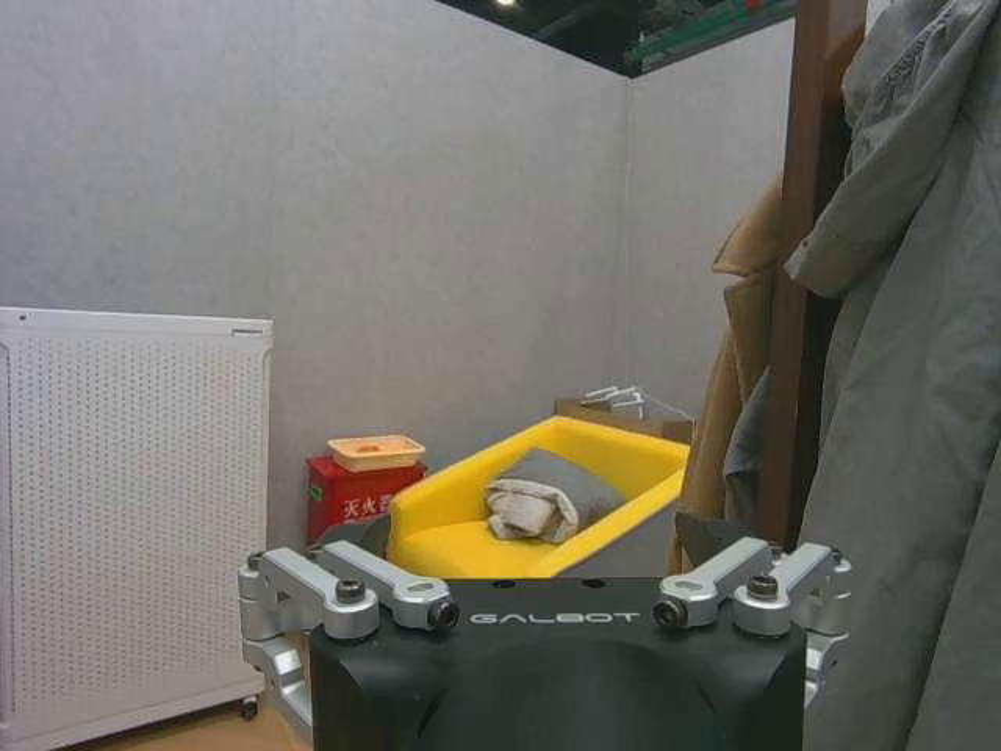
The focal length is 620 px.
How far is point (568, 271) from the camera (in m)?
2.66
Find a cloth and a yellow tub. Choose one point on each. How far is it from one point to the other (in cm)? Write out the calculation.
Cloth: at (548, 499), depth: about 188.9 cm
Yellow tub: at (440, 538), depth: about 192.1 cm
Difference across the image: about 35.7 cm
Depth difference = 192.1 - 188.9 = 3.2 cm
Straight-line distance = sqrt(difference across the image^2 + depth difference^2) = sqrt(35.7^2 + 3.2^2) = 35.8 cm
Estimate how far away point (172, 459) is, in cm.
149.4
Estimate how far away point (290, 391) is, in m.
2.02
